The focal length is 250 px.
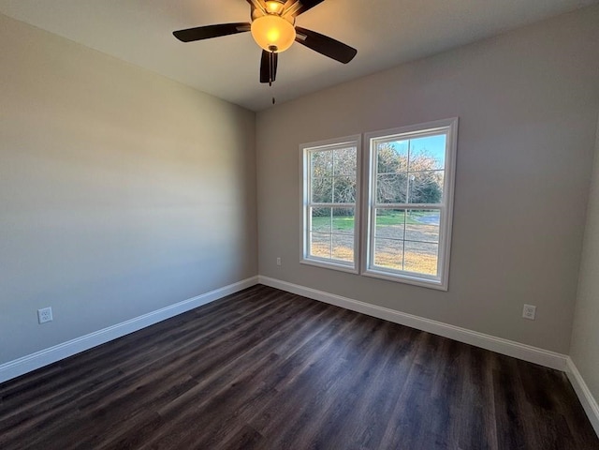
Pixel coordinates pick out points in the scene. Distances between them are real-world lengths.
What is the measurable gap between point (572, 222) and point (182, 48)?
345 centimetres

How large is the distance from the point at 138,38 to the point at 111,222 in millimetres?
1617

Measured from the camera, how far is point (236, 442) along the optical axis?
1393 mm

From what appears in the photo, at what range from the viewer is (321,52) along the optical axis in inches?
66.7

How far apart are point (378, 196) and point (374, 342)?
1.52m

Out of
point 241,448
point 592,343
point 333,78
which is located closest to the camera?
point 241,448

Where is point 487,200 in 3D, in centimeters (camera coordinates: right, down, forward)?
(163, -22, 216)

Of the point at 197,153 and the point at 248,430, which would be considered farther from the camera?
the point at 197,153

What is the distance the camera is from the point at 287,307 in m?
3.13

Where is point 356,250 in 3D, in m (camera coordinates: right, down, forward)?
(0.67, 0.31, 2.95)

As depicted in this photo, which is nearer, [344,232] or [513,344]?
[513,344]

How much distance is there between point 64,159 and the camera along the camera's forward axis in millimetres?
2082

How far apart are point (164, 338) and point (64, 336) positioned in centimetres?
78

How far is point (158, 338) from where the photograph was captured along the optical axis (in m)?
2.45

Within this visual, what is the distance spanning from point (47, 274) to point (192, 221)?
135 centimetres

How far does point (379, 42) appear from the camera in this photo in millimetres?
2115

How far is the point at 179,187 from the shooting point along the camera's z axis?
9.55 ft

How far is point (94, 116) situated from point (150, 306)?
75.8 inches

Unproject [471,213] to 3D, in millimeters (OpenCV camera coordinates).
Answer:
(1551, -106, 2242)

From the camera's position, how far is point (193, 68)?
8.27 feet

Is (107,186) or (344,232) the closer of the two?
(107,186)

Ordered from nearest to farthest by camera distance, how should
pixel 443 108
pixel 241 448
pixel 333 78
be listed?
1. pixel 241 448
2. pixel 443 108
3. pixel 333 78

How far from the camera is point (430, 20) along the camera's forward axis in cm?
185
